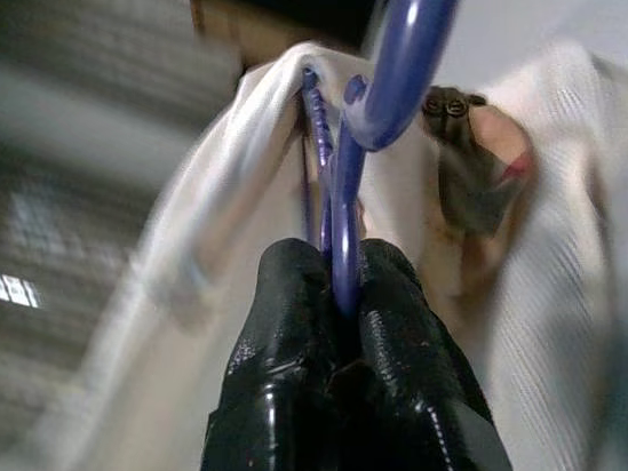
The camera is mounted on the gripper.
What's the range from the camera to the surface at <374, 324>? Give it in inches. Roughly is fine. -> ~3 in
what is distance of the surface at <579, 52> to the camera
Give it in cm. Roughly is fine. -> ~27 cm
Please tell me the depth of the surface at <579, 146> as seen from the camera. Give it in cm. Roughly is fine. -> ~24 cm
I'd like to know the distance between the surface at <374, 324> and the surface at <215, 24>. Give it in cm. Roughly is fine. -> ~96 cm
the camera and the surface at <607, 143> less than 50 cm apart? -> Yes
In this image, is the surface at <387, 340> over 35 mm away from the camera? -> Yes
